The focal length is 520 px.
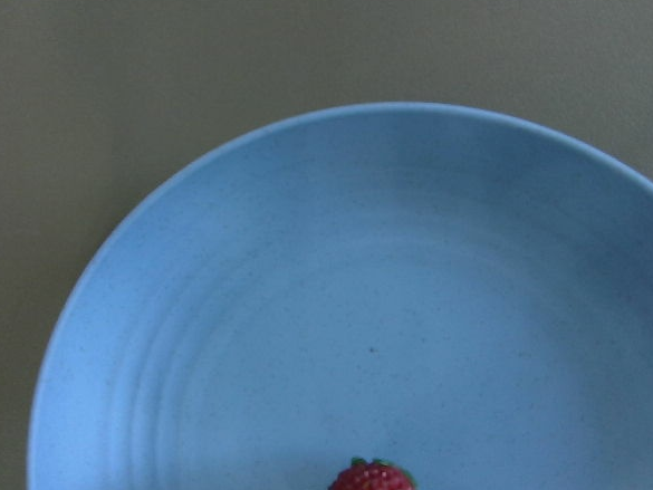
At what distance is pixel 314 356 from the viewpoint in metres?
0.182

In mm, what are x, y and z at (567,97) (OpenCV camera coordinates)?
(79, -48, 167)

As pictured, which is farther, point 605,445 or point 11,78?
point 11,78

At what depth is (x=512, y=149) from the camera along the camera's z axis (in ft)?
0.518

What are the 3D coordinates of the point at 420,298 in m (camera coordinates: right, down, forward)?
(0.032, 0.018, 0.176)

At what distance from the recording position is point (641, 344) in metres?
0.163

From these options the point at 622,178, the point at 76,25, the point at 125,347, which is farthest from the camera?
the point at 76,25

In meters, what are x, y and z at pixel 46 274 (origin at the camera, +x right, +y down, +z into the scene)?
(-0.111, 0.012, 0.204)

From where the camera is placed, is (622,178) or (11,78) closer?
(622,178)

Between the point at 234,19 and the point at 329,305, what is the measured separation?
0.360 ft

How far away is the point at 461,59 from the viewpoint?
173 mm

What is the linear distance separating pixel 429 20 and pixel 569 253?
0.298ft

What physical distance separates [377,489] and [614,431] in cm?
8.4

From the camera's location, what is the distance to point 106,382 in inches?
6.82

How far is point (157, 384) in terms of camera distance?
18.0 centimetres

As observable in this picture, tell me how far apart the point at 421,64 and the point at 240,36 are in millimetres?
66

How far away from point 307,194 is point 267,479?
0.334 ft

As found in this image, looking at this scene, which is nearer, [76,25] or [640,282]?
[640,282]

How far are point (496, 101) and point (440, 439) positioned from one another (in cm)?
11.5

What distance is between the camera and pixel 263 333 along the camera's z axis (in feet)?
0.605

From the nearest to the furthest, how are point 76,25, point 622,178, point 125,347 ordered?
point 622,178, point 125,347, point 76,25

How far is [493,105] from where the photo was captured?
172mm

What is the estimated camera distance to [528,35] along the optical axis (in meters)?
0.169
